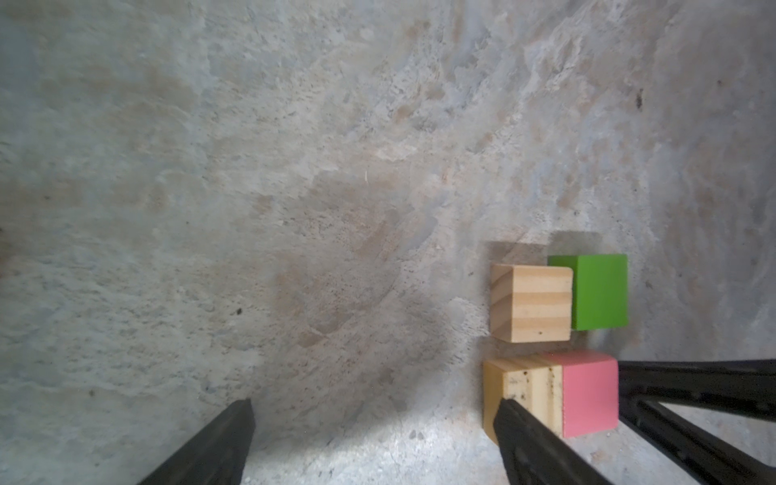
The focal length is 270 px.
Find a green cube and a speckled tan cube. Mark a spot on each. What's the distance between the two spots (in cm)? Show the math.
Green cube: at (601, 292), depth ≈ 12.0 cm
Speckled tan cube: at (524, 386), depth ≈ 11.1 cm
Gap across the image ≈ 5.2 cm
Depth gap = 12.0 − 11.1 = 0.9 cm
Distance = √(gap across the image² + depth gap²) = √(5.2² + 0.9²) = 5.3 cm
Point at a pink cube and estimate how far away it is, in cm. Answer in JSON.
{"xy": [589, 390], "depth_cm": 11.9}
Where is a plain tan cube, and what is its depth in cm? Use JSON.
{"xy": [530, 302], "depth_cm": 11.2}
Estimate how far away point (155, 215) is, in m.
0.093
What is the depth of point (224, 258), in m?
0.098
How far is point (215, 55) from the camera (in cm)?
9.8
